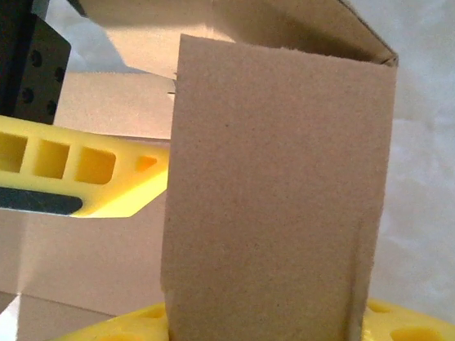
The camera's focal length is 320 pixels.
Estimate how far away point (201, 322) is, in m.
0.070
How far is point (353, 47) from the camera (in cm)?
7.6
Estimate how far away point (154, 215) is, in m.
0.230
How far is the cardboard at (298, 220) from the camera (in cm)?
7.1
